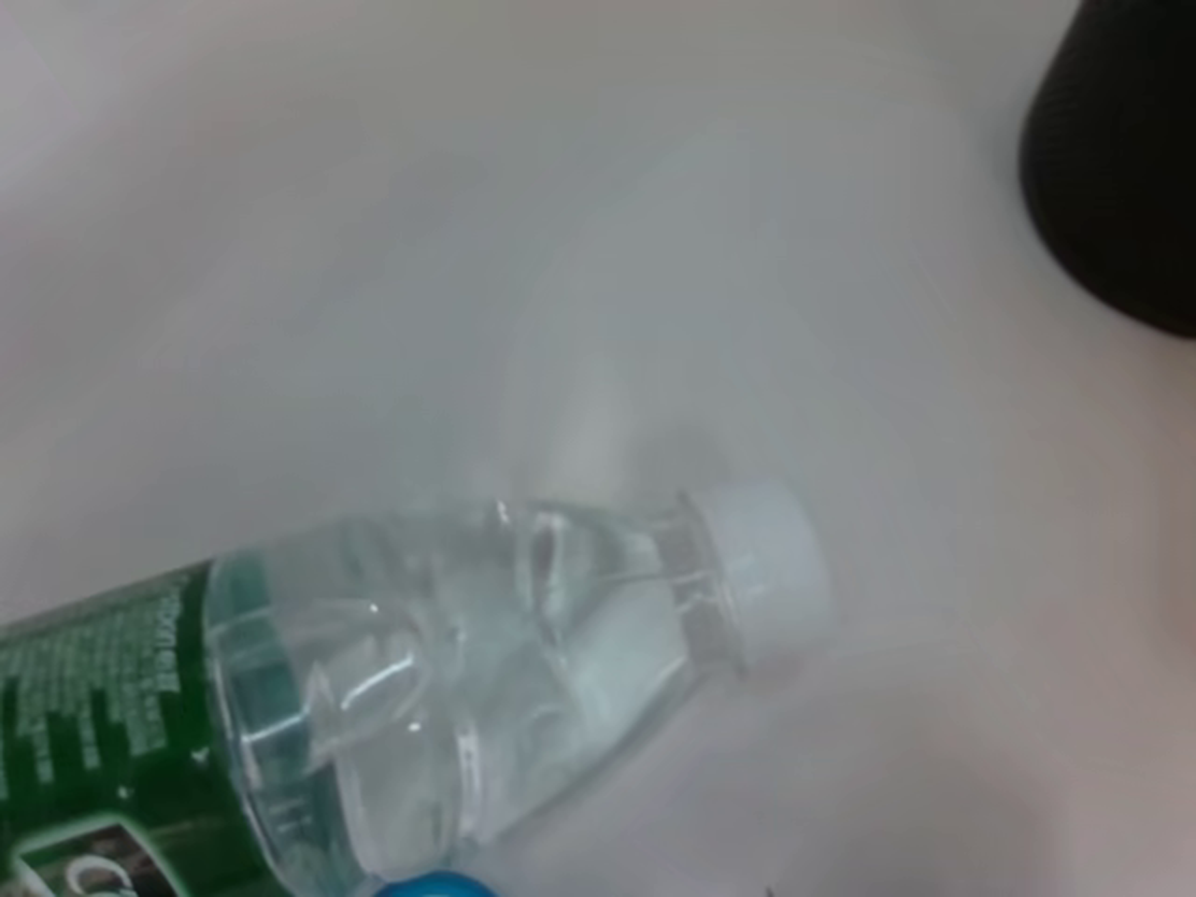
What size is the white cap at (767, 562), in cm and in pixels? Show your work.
Actual size ≈ 3.5 cm
Opposite edges: (741, 487), (799, 652)
Apparent size = √((799 - 741)² + (652 - 487)²) = 175 px
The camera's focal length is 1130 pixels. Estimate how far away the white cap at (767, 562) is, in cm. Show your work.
Depth = focal length × actual size / apparent size = 1130 × 3.5 / 175 = 22.6 cm
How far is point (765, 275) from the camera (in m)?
0.245
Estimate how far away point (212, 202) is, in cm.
25.8
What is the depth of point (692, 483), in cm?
23.2
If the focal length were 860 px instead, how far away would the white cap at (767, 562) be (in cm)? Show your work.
Depth = focal length × actual size / apparent size = 860 × 3.5 / 175 = 17.2 cm
